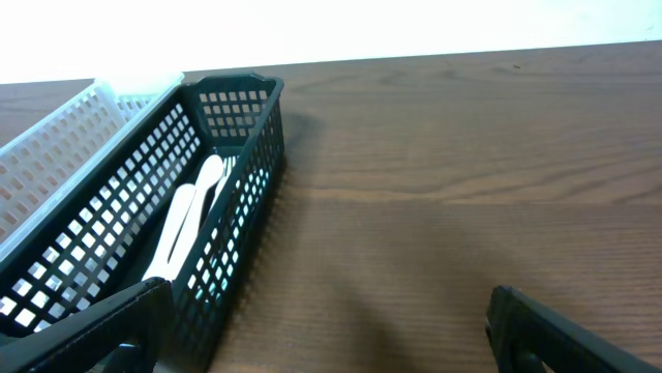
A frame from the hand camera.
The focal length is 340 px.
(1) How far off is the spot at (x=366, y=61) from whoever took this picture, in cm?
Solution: 56.9 centimetres
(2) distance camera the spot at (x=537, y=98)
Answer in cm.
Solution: 42.9 centimetres
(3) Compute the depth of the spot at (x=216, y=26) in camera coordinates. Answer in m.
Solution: 0.567 metres
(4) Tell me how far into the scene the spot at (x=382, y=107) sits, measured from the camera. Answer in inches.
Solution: 17.9 inches
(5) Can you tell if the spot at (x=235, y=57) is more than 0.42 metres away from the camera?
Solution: Yes
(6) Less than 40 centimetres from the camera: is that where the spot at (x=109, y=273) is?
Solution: Yes
